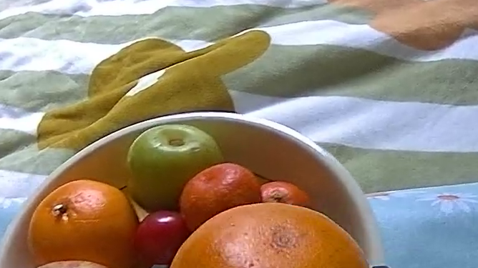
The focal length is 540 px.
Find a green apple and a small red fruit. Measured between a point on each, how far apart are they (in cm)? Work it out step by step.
Green apple: pixel (165, 154), depth: about 26.7 cm
Small red fruit: pixel (161, 231), depth: about 25.0 cm
Difference in the image plane: about 3.7 cm
Depth difference = 26.7 - 25.0 = 1.7 cm
Distance = sqrt(difference in the image plane^2 + depth difference^2) = sqrt(3.7^2 + 1.7^2) = 4.1 cm
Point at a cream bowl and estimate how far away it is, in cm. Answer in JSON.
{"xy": [272, 151], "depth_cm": 29.1}
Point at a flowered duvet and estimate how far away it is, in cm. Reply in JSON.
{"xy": [447, 21], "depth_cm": 65.2}
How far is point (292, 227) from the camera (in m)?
0.123
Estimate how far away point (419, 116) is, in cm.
57.1
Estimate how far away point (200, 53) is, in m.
0.677
